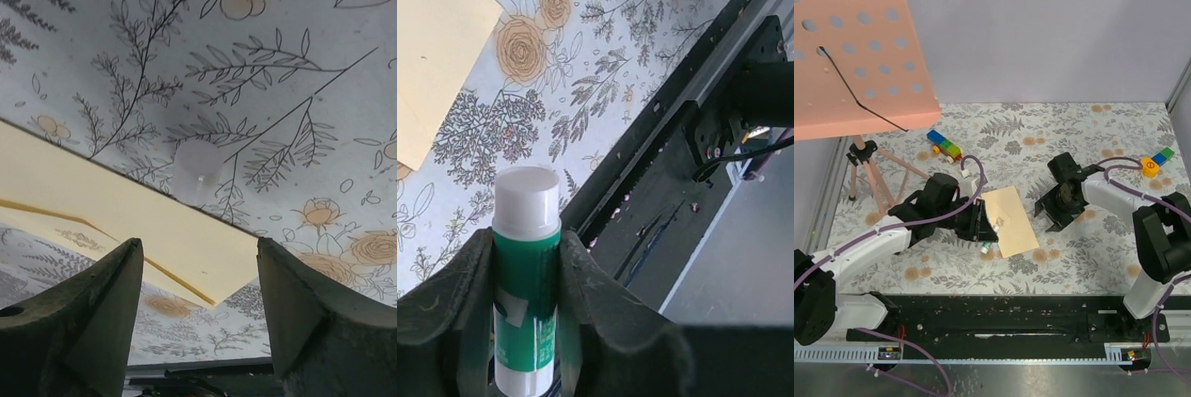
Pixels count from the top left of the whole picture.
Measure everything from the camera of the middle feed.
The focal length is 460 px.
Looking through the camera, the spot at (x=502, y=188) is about 4.6 in away.
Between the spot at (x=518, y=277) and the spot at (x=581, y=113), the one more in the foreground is the spot at (x=518, y=277).
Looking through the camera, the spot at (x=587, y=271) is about 4.2 in away.
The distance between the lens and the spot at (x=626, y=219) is 15.2 in.
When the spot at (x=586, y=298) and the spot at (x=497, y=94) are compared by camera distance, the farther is the spot at (x=497, y=94).
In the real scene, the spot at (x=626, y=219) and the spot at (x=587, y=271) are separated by 11.0 in, point to point.
